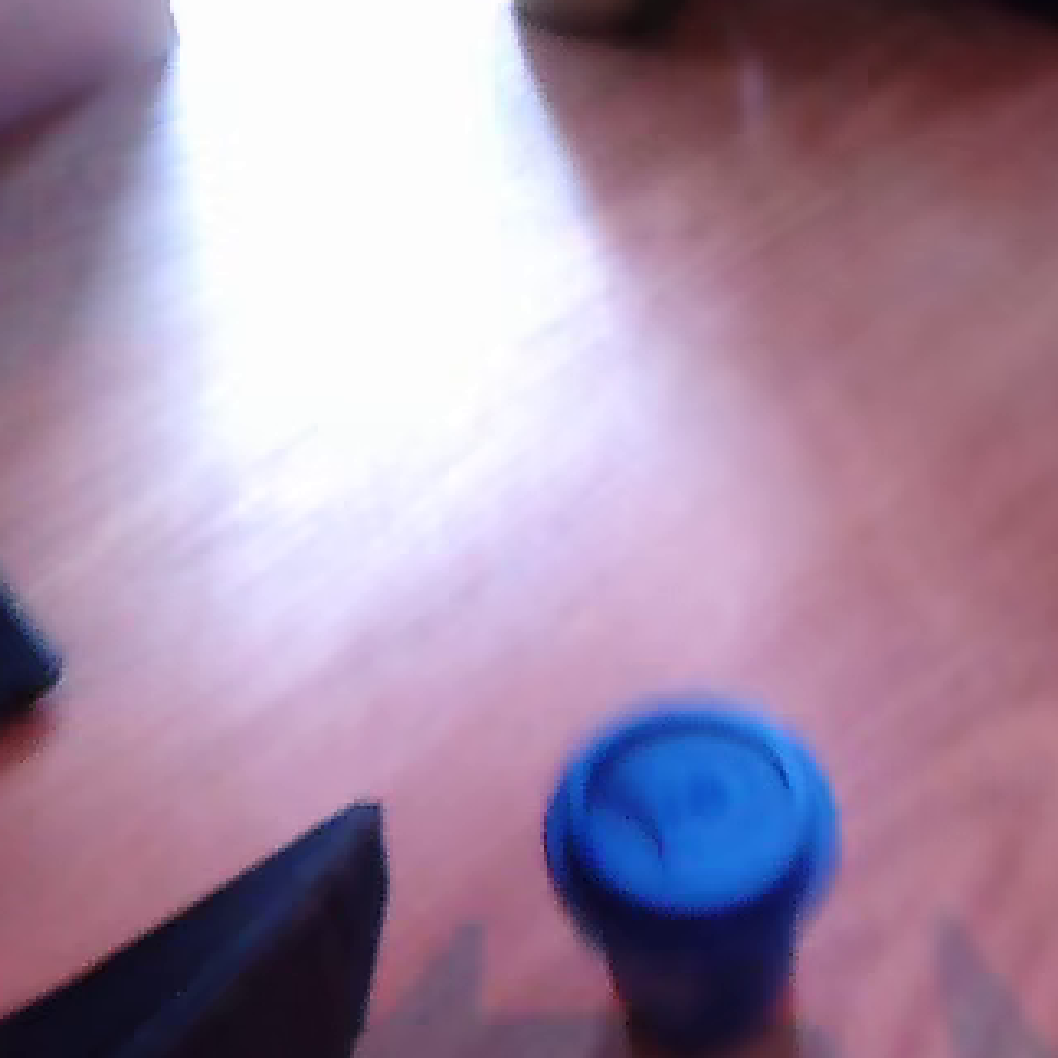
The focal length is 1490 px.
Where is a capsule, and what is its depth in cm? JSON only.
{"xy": [696, 866], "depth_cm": 17.5}
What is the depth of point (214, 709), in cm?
24.8
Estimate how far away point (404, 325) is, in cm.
32.1
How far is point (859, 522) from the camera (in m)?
0.272
